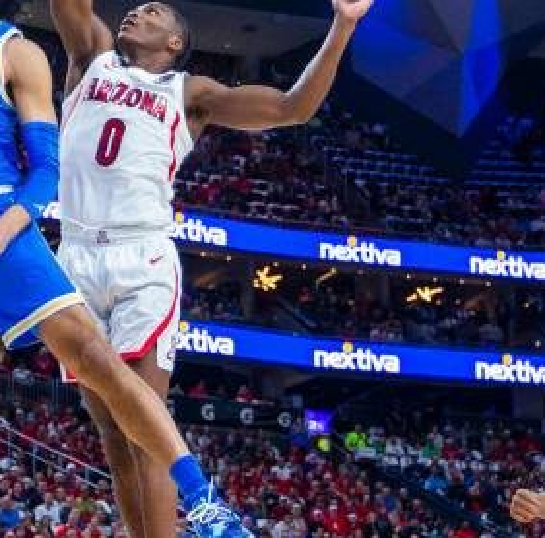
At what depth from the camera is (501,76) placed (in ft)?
150

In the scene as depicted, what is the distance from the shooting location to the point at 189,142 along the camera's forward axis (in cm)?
713

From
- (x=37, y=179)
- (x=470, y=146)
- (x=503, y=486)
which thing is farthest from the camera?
(x=470, y=146)

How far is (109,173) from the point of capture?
6935 mm

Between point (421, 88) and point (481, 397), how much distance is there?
795 centimetres

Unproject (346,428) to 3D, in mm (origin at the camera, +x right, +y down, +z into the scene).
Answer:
(1748, 3779, 41469)

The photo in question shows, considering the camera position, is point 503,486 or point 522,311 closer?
point 503,486

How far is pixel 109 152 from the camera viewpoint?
695 cm

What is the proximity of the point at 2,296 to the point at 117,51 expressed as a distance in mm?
1501

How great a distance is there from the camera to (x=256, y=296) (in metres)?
43.8

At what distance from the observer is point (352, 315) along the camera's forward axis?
42552 millimetres

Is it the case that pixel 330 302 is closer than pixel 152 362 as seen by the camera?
No

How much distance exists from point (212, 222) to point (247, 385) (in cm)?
449

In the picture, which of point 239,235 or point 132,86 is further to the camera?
point 239,235

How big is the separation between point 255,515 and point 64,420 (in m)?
4.00

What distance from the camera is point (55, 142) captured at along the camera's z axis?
6.29 m

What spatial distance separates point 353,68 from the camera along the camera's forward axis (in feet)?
148

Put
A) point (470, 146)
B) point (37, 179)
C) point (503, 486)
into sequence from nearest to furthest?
point (37, 179), point (503, 486), point (470, 146)

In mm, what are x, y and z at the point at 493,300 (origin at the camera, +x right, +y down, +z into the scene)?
(5714, 801, 45226)

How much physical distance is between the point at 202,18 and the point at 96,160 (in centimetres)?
3745

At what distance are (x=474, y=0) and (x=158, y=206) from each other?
3652cm

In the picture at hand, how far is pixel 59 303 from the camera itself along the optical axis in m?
6.22

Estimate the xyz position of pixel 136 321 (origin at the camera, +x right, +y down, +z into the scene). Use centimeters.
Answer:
(-53, 21, 683)
